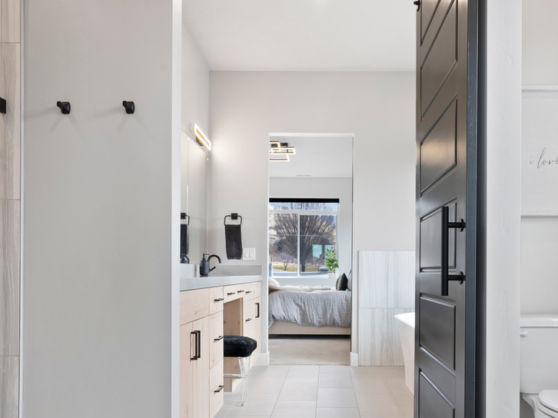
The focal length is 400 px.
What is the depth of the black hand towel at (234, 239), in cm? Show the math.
Edge pixels: (233, 224), (234, 259)
True size ≈ 34.8 cm
Apparent size = √((234 − 233)² + (259 − 224)²) = 35 px
Distance = focal length × true size ÷ apparent size = 400 × 34.8 ÷ 35 = 397.7 cm
